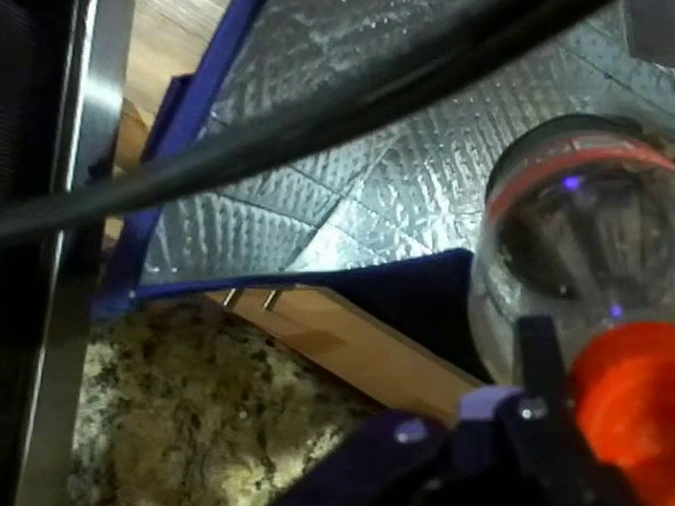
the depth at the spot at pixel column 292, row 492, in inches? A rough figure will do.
4 inches

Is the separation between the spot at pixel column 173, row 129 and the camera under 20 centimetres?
Nope

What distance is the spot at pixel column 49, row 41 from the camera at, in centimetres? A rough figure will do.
40 centimetres

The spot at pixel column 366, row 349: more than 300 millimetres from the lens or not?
Yep

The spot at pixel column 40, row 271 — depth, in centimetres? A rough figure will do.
41 centimetres

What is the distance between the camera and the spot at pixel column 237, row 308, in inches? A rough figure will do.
18 inches

